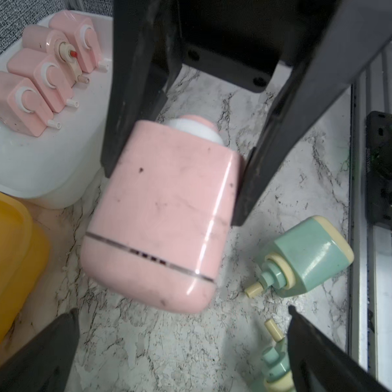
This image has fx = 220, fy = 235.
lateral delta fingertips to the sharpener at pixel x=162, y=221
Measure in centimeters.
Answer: 0.5 to the left
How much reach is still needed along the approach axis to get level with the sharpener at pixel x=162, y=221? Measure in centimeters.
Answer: 0.7
